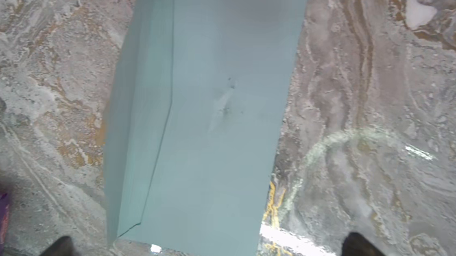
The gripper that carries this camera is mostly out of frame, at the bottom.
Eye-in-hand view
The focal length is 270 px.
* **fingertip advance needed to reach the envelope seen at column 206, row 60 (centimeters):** 12.4
